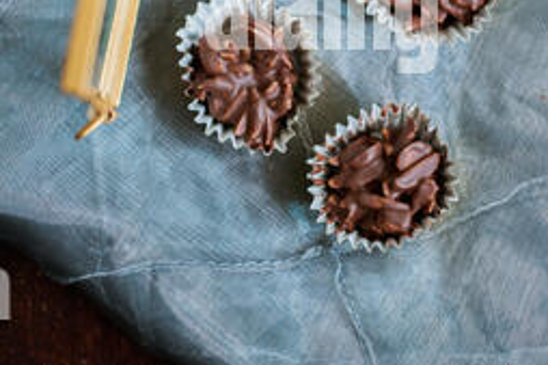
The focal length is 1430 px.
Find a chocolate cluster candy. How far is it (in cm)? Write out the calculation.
Pixel: (247, 83)
Endpoints: (229, 37), (270, 150)
Size in pixels = √((270 - 229)² + (150 - 37)²) = 120 px
Real size ≈ 3.3 cm
Depth = focal length · real size / size in pixels = 1430 · 3.3 / 120 = 39.3 cm
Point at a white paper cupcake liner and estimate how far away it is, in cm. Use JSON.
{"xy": [214, 24], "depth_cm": 40.7}
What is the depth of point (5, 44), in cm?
41.1
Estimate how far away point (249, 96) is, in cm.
40.0
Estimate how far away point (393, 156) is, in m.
0.40
